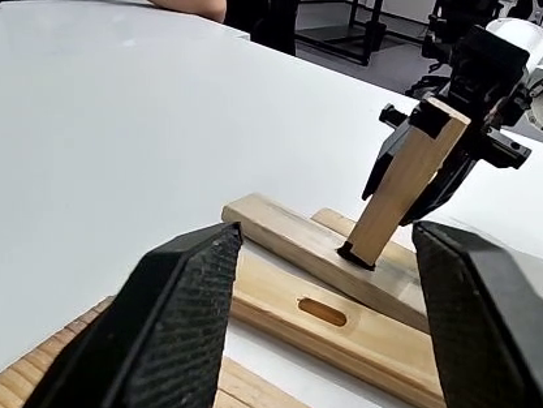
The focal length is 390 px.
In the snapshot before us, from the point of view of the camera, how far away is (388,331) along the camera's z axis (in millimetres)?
228

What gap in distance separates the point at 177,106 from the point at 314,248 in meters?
0.312

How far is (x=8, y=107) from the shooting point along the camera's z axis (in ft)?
1.481

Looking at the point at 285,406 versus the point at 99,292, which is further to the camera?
the point at 99,292

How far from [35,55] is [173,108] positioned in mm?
235

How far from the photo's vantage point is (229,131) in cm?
47.3

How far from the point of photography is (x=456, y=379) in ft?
0.225

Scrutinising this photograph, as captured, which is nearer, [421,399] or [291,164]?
[421,399]

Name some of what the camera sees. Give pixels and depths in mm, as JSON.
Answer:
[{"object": "short crossbar", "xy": [409, 177], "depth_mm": 240}]

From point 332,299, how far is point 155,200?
179 millimetres

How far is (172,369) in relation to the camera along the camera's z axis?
0.212 feet

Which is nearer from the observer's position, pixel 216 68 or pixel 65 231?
pixel 65 231

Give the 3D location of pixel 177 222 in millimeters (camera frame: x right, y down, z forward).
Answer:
(-74, 15, 325)

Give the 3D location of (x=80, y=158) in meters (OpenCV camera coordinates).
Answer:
(-0.174, -0.042, 0.386)

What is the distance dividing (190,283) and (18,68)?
586 mm

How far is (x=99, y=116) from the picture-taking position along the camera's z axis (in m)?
0.460

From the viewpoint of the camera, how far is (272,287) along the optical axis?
0.249 meters

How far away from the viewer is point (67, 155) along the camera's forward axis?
386mm
